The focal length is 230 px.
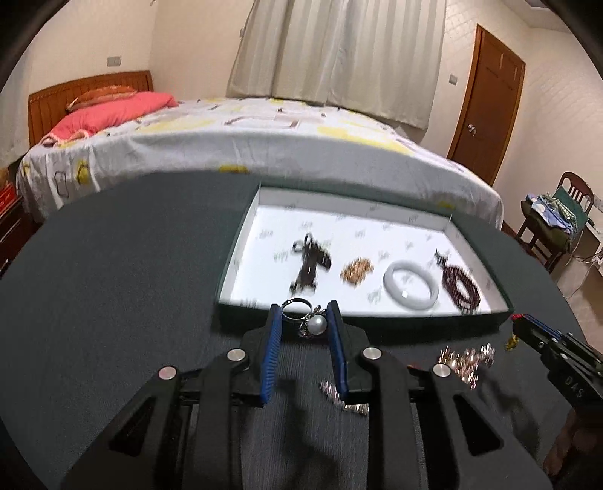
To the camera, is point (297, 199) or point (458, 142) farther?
point (458, 142)

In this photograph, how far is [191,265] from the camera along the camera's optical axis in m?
0.229

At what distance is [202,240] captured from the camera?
10.43 inches

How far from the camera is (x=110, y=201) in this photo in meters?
0.313

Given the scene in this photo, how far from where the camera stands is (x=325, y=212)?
13.44 inches

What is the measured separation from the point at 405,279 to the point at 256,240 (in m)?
0.183

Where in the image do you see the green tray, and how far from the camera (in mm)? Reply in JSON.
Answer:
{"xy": [415, 326], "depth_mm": 181}

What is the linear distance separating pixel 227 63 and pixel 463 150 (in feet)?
7.445

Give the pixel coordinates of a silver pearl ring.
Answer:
(313, 323)

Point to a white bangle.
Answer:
[411, 289]

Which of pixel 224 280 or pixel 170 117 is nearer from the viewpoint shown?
pixel 224 280

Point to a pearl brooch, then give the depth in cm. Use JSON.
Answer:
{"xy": [469, 358], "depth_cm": 15.5}

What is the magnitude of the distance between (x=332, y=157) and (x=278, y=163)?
0.125 m

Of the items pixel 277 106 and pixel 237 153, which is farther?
pixel 277 106

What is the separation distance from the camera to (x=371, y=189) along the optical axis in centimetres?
51.3

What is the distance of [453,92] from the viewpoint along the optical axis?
54.00 inches

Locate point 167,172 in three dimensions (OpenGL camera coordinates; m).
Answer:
(-0.323, 0.191, -0.448)

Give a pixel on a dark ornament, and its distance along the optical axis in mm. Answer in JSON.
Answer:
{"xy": [309, 264], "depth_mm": 238}

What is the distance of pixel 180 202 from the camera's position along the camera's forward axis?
0.336 metres

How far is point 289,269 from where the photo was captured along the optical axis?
24.1 cm

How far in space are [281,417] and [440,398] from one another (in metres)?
0.122

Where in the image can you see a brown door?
(486,102)

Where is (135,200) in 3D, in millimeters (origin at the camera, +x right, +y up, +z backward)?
(-306, 96, -327)
